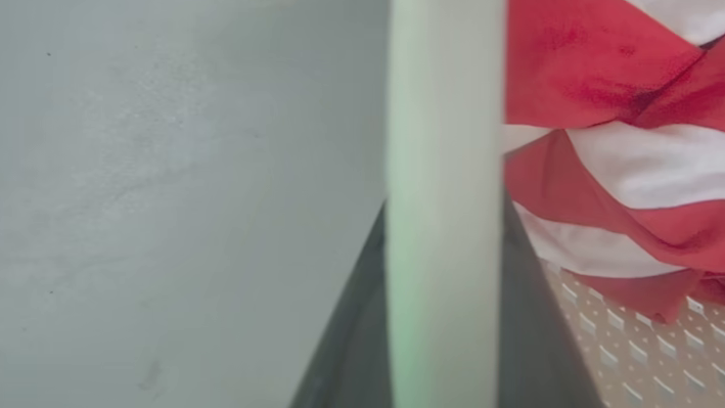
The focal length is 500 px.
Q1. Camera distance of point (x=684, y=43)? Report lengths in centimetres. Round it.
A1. 16

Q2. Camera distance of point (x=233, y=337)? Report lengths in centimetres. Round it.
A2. 27

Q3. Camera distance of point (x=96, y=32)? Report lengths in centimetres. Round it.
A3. 21

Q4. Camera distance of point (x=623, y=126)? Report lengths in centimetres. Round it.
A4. 18

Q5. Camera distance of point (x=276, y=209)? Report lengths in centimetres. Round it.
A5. 24

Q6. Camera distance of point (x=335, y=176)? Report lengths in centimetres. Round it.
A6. 23

